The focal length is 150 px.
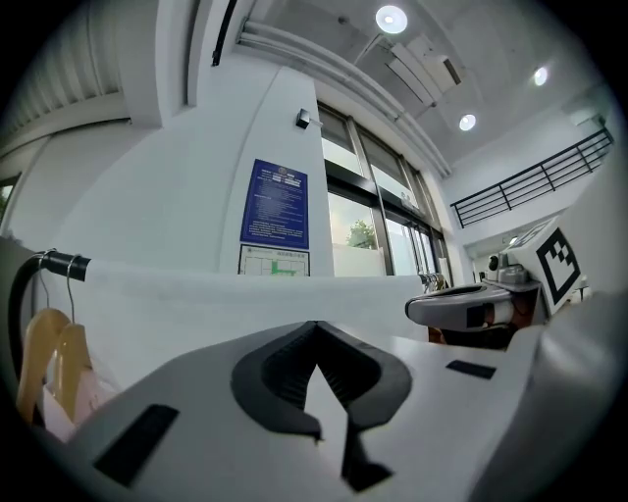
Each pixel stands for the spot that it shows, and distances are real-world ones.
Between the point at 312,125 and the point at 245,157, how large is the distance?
0.74m

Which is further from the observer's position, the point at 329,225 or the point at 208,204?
the point at 329,225

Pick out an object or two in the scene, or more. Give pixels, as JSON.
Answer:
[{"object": "cloth", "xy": [195, 293]}]

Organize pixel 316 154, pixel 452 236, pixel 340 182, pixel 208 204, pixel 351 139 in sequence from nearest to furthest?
pixel 208 204 < pixel 316 154 < pixel 340 182 < pixel 351 139 < pixel 452 236

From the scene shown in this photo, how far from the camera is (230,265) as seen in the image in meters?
0.50

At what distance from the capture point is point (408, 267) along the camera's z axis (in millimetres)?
1780

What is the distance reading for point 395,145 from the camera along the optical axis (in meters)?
2.94

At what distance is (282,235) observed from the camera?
0.63m

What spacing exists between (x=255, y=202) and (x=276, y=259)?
0.880ft

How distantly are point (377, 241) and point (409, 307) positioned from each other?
158.8 cm

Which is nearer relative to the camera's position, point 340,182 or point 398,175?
point 340,182

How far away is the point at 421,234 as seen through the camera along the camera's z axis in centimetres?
212.2

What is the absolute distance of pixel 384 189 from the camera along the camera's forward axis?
70.27 inches

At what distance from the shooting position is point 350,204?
157.4 centimetres

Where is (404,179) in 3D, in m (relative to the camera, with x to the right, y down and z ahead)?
(2.131, -1.664, 3.003)

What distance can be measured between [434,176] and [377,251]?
4.27 meters

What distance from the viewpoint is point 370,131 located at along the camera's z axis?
2605 millimetres

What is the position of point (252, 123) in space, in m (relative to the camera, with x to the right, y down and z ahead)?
(-0.392, -0.807, 0.728)
